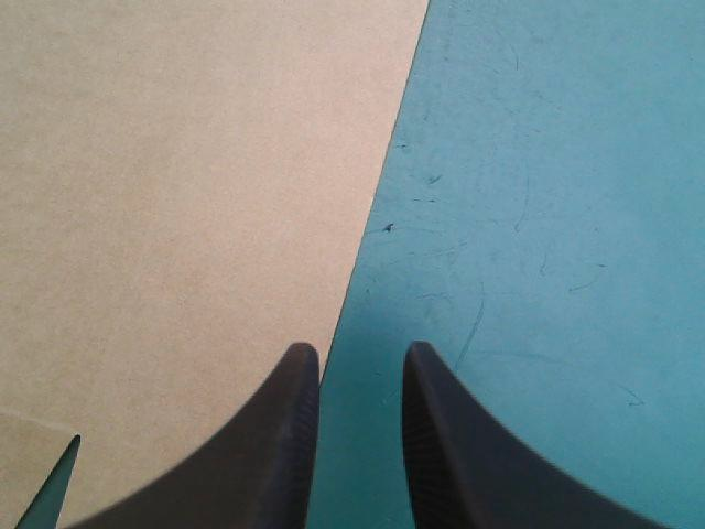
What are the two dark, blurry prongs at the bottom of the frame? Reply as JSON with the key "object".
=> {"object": "gripper fingers"}
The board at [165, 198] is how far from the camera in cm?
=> 26.9
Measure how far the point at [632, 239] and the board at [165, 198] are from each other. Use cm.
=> 23.0
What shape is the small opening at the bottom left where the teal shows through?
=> narrow, pointed sliver
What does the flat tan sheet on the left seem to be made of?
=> It looks like cardboard or heavy brown paper.
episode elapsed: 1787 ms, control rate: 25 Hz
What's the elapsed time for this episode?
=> The elapsed time is 1787 ms.
